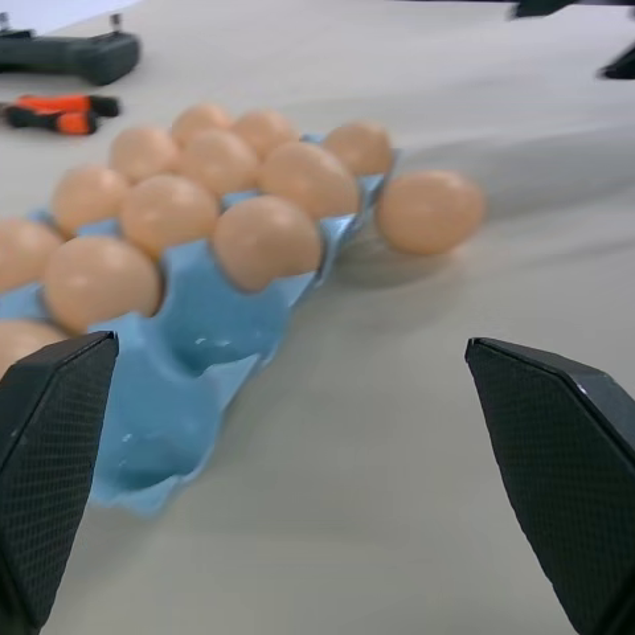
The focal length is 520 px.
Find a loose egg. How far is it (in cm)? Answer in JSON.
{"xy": [429, 211], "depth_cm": 23.5}
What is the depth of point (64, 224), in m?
0.234
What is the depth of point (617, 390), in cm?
7.0
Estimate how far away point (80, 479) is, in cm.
8.1
